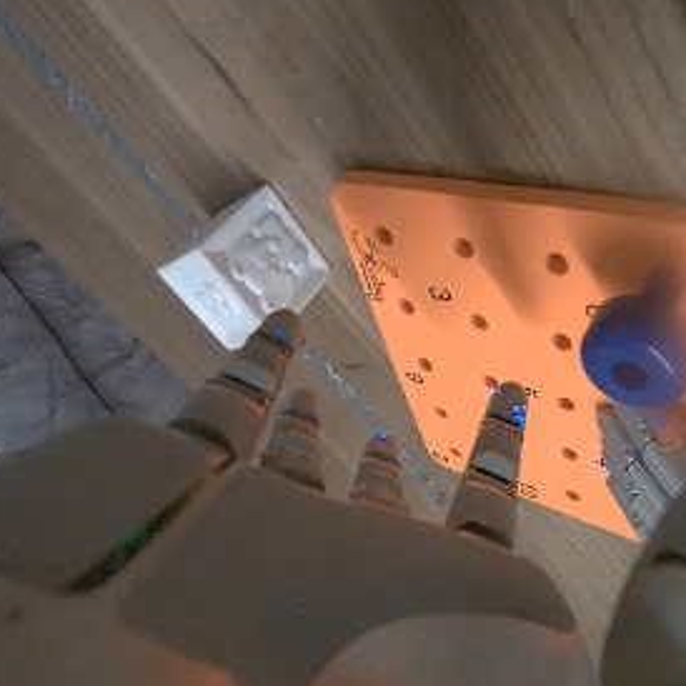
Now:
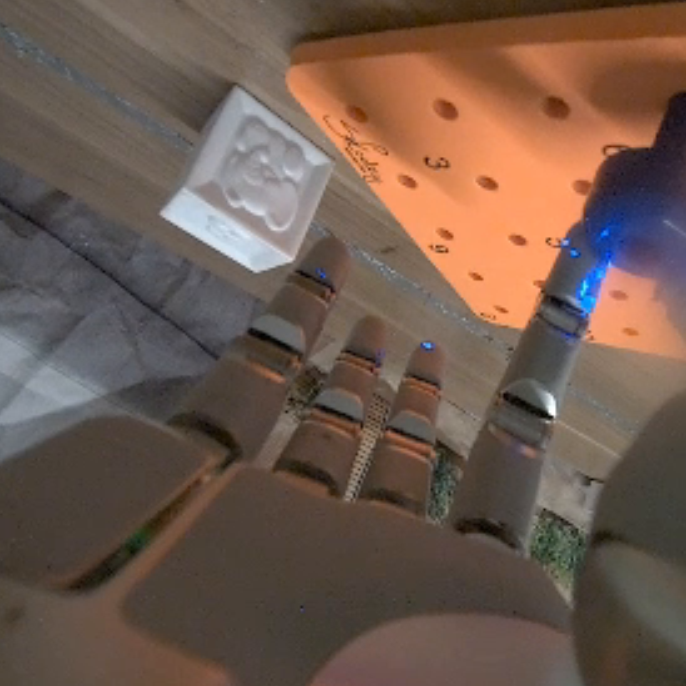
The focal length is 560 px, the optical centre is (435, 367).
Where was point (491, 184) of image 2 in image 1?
[483, 323]
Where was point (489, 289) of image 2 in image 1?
[449, 428]
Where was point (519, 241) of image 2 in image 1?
[491, 384]
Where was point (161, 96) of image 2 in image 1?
[190, 176]
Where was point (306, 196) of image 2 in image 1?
[300, 291]
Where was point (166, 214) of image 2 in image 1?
[163, 272]
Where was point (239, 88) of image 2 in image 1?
[268, 187]
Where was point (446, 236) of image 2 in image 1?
[425, 366]
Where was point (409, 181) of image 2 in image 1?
[408, 306]
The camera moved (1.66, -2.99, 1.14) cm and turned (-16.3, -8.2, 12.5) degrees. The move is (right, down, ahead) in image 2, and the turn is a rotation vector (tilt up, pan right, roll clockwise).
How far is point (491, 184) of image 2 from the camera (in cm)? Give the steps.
Same point in image 1: (483, 323)
Lens distortion: small, but non-square pixels can throw off triangulation
Depth by eye: about 21.0 cm
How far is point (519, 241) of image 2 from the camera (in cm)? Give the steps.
Same point in image 1: (491, 384)
Lens distortion: small, but non-square pixels can throw off triangulation
Depth by eye: about 24.1 cm
